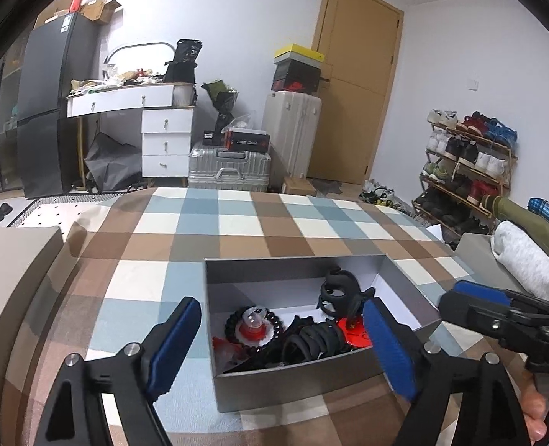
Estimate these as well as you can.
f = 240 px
Looking through the camera, the red badge seen at (352,332) is about 7.1 in away.
From the lens, the shoe rack seen at (469,165) is about 39.9 in away.
Between the dresser seen at (166,142) and the grey open box seen at (293,387), the one that lies farther from the camera is the dresser.
distance from the red badge seen at (352,332) to the shoe rack seen at (469,165) is roughly 56.6 in
The spot at pixel (271,318) lies at roughly 7.8 in from the camera.
From where the picture was taken, the checked tablecloth seen at (243,223) is about 14.4 in away.
The distance from the camera to the spot at pixel (396,177) is 77.3 in.
